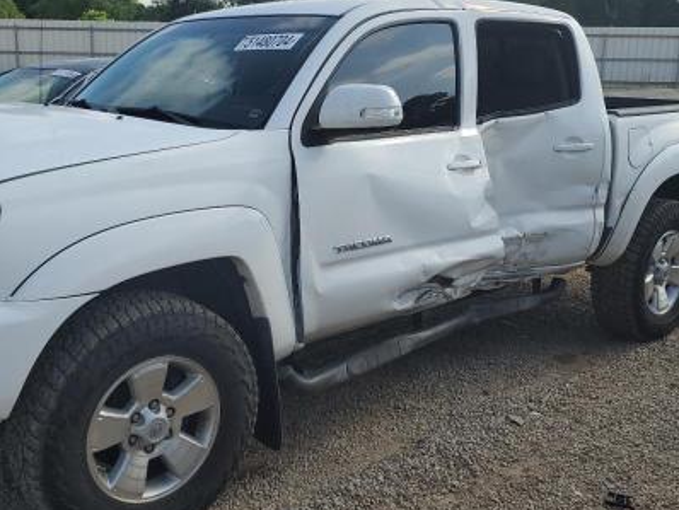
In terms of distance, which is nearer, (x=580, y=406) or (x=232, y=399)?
(x=232, y=399)

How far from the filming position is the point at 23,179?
8.87 feet

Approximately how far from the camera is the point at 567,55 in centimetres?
490

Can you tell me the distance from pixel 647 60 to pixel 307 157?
35494 millimetres

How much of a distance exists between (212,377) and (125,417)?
1.11ft

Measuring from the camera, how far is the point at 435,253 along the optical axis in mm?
3921

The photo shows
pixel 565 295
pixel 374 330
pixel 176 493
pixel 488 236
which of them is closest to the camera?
pixel 176 493

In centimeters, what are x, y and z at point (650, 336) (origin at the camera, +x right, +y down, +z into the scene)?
(181, 48, 543)

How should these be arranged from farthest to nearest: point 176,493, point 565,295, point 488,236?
point 565,295, point 488,236, point 176,493

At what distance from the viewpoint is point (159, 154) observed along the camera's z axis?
3.03 meters

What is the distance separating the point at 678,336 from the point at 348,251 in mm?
2906

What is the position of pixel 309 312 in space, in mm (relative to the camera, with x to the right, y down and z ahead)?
(-115, 222, 3457)

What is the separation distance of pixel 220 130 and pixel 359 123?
1.68ft

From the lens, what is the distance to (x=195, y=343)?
9.99 ft

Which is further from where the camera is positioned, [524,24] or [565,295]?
[565,295]

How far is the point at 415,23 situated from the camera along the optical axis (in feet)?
13.3

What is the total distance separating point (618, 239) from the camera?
16.7 ft

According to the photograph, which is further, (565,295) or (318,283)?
(565,295)

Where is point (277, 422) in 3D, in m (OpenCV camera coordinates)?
(-0.24, 0.64, 3.43)

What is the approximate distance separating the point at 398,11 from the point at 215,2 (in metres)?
76.8

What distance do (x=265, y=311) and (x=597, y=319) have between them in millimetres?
2808

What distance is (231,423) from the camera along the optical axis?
3.23m

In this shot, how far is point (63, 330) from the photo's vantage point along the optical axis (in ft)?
9.32
